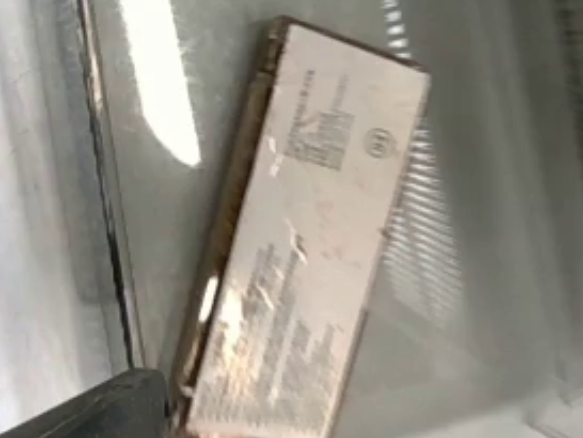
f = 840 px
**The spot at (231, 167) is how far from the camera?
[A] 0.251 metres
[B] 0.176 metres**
A

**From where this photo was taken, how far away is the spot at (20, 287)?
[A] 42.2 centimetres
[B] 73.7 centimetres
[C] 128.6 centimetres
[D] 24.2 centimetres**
D

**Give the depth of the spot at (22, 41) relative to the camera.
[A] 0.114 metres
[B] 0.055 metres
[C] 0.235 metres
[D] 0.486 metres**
C

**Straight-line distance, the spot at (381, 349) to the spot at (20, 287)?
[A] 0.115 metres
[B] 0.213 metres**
A

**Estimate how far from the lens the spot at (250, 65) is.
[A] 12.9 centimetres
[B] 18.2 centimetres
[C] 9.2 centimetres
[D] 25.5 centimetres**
D

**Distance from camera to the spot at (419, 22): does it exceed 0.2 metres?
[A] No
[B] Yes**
B

